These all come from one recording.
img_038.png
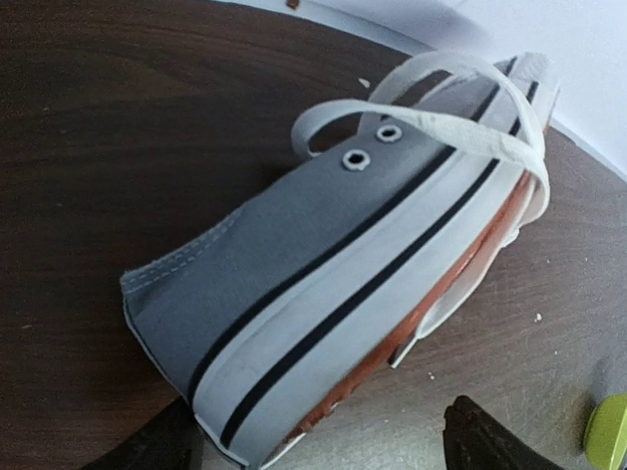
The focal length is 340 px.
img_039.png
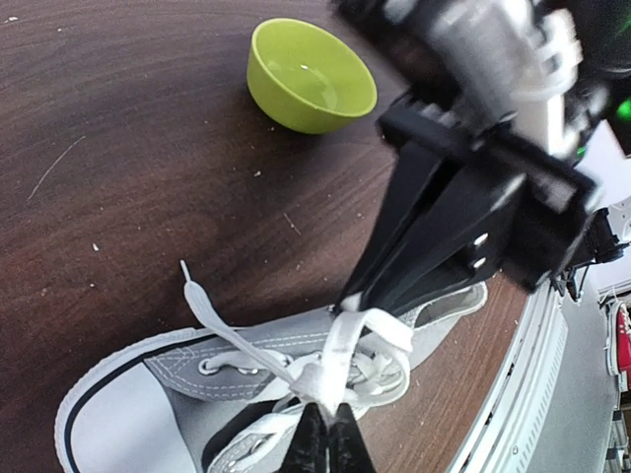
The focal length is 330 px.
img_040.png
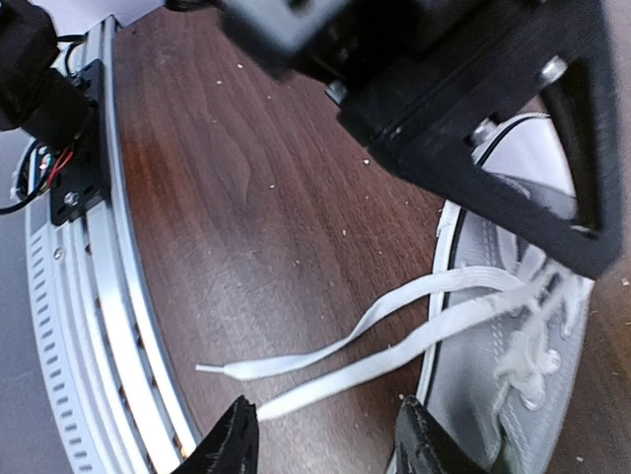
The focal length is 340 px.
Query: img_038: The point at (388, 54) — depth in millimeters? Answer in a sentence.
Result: It's roughly 170 mm from the lens.
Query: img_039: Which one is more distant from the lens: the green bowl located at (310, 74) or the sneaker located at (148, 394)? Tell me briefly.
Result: the green bowl
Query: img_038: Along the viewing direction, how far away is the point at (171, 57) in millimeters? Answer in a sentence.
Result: It's roughly 117 mm from the lens.
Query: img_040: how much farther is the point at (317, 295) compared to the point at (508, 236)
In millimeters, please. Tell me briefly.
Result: 38 mm farther.
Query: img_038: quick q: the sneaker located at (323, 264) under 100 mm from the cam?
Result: Yes
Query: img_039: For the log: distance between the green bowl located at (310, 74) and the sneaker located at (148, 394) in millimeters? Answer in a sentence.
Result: It's about 280 mm.
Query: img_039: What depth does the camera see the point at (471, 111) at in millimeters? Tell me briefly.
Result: 75 mm, roughly.
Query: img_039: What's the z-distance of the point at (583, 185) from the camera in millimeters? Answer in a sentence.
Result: It's about 91 mm away.
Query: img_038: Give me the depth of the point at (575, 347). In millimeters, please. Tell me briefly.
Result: Looks like 251 mm.
